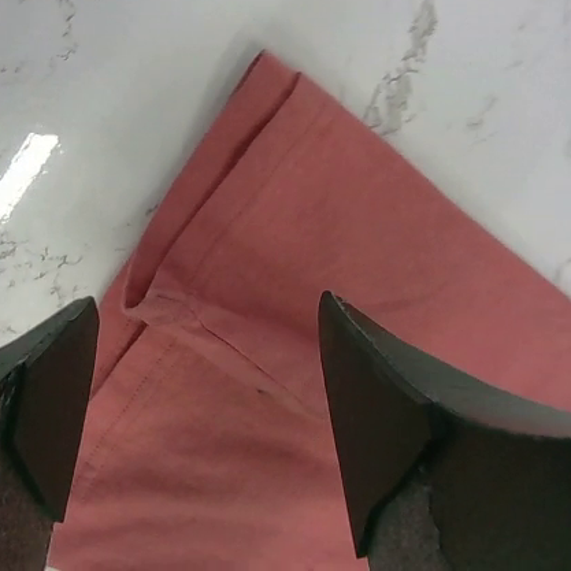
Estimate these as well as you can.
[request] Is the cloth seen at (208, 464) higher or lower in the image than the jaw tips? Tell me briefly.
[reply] The cloth seen at (208, 464) is lower in the image.
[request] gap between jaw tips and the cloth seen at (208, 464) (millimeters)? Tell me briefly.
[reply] Estimated at 127 mm.
